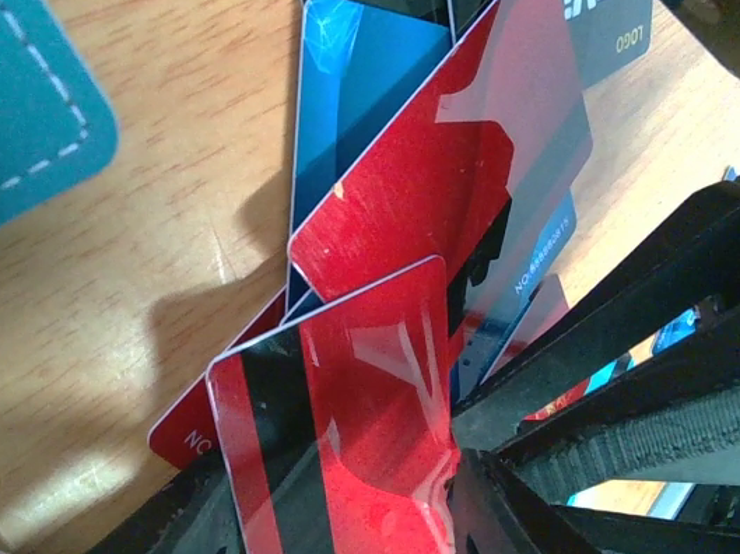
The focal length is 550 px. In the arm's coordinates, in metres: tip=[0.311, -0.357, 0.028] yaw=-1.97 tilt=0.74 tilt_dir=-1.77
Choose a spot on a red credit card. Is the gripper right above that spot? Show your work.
Red credit card: pixel (335, 416)
Spot straight below the gripper: (327, 464)
Error right in the picture ≈ 0.001 m
Error up in the picture ≈ 0.009 m
Picture right, in the arm's axes = (cos(yaw), sin(yaw)) = (cos(-1.97), sin(-1.97)) = (-0.389, -0.921)
Picture up, in the arm's axes = (-sin(yaw), cos(yaw)) = (0.921, -0.389)
Move = error right × picture right + error up × picture up = 0.001 × (-0.389, -0.921) + 0.009 × (0.921, -0.389) = (0.008, -0.004) m
Goal = tip + move = (0.311, -0.357) + (0.008, -0.004) = (0.319, -0.361) m
Distance to move = √(0.008² + (-0.004)²) = 0.009 m
Lined up (within 0.02 m)? 0.009 < 0.02, so yes
